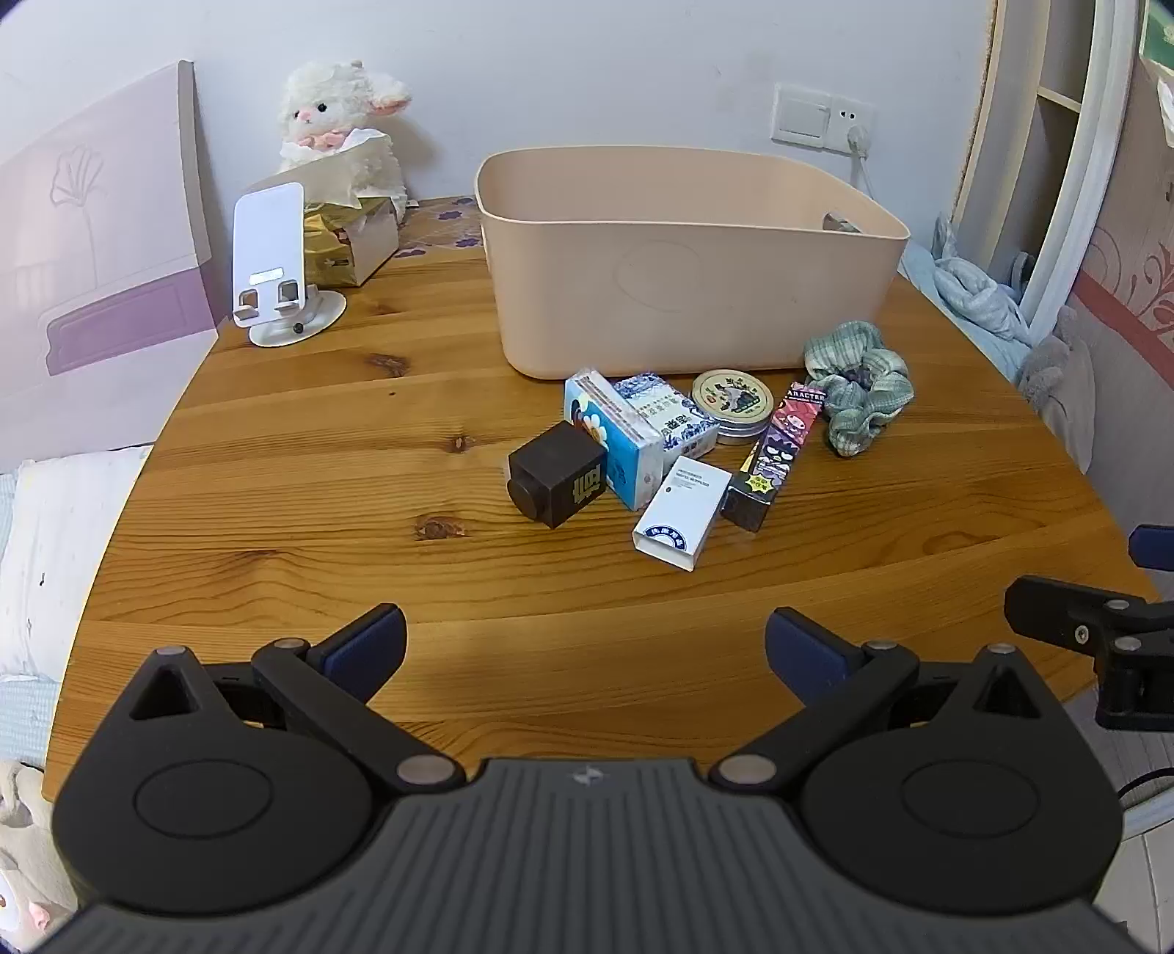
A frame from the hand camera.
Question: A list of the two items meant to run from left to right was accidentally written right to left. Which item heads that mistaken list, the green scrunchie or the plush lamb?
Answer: the green scrunchie

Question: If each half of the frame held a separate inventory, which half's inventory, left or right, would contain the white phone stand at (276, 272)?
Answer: left

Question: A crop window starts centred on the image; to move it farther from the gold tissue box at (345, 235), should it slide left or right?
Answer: right

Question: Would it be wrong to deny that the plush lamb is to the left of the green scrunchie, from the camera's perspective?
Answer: yes

